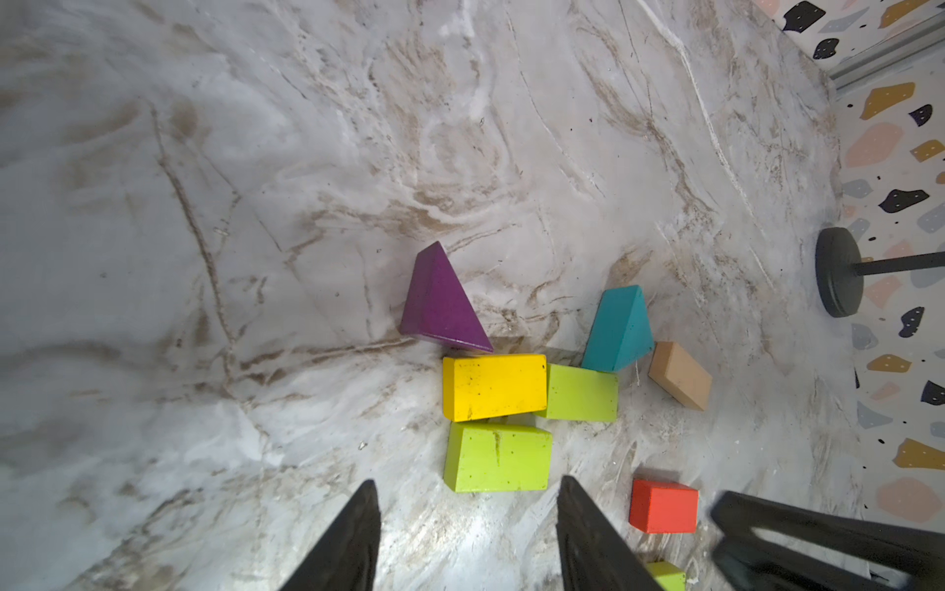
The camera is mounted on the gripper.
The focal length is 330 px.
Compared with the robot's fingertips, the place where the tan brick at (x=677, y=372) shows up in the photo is higher.
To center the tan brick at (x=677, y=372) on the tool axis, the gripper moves 0.159 meters to the right and 0.069 meters down.
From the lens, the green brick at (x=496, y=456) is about 0.175 meters away.
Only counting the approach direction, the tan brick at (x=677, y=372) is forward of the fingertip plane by 0.142 meters.
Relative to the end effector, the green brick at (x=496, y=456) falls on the right.
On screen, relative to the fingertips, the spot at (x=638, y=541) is lower.
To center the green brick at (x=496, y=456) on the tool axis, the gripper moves 0.015 meters to the right and 0.057 meters down.
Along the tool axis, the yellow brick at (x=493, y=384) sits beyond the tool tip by 0.078 meters.
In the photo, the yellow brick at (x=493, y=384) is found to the right of the gripper.
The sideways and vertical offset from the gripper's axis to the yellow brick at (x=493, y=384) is 0.014 meters to the right and 0.027 meters down.
